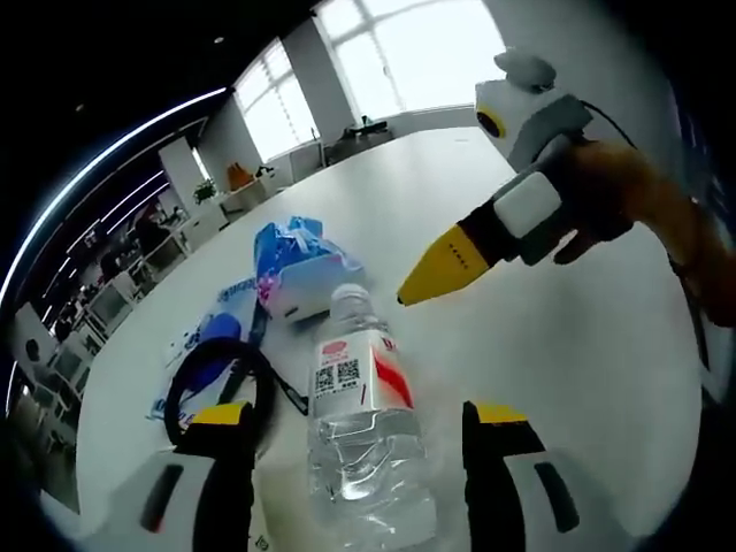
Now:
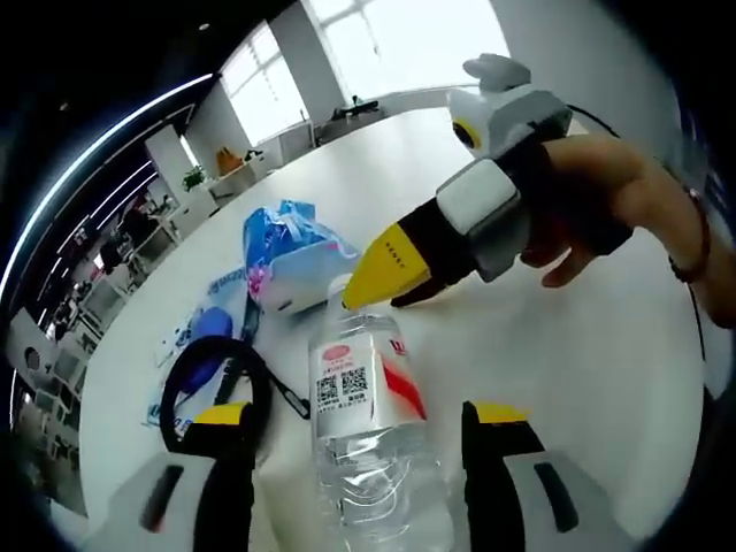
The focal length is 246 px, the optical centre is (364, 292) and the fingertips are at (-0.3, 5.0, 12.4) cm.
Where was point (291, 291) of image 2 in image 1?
[298, 299]
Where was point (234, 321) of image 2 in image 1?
[242, 326]
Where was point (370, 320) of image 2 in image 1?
[368, 320]
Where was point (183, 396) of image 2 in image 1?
[189, 393]
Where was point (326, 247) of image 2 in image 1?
[330, 260]
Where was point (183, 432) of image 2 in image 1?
[186, 426]
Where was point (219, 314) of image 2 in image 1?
[228, 319]
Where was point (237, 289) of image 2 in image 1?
[247, 297]
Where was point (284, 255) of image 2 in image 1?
[292, 265]
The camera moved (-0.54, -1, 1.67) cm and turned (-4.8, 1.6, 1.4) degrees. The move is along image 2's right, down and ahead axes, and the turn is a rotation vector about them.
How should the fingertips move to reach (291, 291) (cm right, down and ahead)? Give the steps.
Match in image 1: (298, 299)
Lens distortion: small
Without the rotation = (298, 299) rotated by (4.8, -1.6, -1.4) degrees = (290, 280)
Parallax in y = 280 - 291 = -11 px
Pixels from centre = 280 - 292 = -12 px
Depth = (focal length * move down - pixels from centre * move ahead) / parallax = (246 * (-1) - (-12) * 1.67) / (-11) = (-246 - (-20.04)) / (-11) = -225.96 / (-11) = 20.5 cm
Right of the camera: about -6.3 cm
Down from the camera: about -0.1 cm
Offset = (right, down, depth) - fingertips = (-6.3, -0.1, 20.5) - (-0.3, 5.0, 12.4) = (-6.0, -5.1, 8.1) cm
Between the fingers? no
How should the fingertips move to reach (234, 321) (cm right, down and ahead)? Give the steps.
Match in image 1: (242, 326)
Lens distortion: large, but it has little effect on this depth
Without the rotation = (242, 326) rotated by (4.8, -1.6, -1.4) degrees = (235, 309)
Parallax in y = 309 - 321 = -12 px
Pixels from centre = 309 - 292 = 17 px
Depth = (focal length * move down - pixels from centre * move ahead) / parallax = (246 * (-1) - 17 * 1.67) / (-12) = (-246 - 28.39) / (-12) = -274.39 / (-12) = 22.9 cm
Right of the camera: about -13.7 cm
Down from the camera: about 3.0 cm
Offset = (right, down, depth) - fingertips = (-13.7, 3.0, 22.9) - (-0.3, 5.0, 12.4) = (-13.4, -2.0, 10.5) cm
Between the fingers? no
